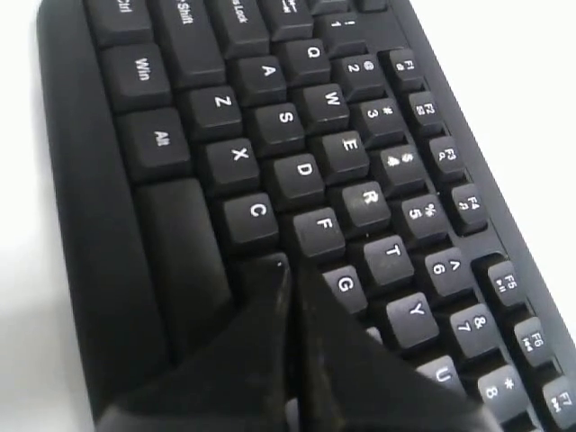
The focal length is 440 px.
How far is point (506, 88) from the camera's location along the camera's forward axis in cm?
21.8

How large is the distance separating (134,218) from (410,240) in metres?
0.086

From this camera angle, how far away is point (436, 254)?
5.73 inches

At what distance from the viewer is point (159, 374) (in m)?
0.114

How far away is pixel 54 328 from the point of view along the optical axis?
0.405ft

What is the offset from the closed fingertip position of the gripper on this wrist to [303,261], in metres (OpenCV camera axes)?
(0.003, -0.015, 0.012)

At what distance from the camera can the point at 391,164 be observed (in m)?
0.153

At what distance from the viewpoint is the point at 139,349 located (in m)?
0.115

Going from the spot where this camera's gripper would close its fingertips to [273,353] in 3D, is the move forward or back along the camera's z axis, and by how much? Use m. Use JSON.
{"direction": "back", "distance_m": 0.047}

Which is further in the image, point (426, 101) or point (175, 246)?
point (426, 101)

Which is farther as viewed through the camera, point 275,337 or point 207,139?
point 207,139

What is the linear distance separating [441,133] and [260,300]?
10.7 centimetres

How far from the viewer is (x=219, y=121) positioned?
5.52 inches

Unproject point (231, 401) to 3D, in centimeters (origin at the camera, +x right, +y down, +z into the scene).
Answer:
(-0.7, 2.5, 5.5)

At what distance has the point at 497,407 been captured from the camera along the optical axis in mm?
132

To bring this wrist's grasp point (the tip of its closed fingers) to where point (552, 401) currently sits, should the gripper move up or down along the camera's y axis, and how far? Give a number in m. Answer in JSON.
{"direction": "down", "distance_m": 0.029}

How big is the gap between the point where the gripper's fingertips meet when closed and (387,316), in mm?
31

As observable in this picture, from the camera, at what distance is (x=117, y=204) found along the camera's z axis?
4.97 inches

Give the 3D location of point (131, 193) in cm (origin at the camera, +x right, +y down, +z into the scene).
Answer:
(-4.5, -0.1, 12.9)

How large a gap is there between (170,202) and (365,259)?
0.201ft

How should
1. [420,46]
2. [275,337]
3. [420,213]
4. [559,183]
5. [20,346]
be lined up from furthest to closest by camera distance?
[559,183]
[420,46]
[420,213]
[20,346]
[275,337]

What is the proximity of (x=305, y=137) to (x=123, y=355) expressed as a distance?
0.279 ft

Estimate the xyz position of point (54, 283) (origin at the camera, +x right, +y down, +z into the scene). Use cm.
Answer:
(-6.6, 2.4, 12.7)

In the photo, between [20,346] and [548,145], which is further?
[548,145]

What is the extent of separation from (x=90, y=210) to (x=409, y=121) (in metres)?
0.112

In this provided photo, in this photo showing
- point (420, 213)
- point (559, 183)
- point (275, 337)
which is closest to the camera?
point (275, 337)

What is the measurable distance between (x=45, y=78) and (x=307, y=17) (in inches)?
3.59
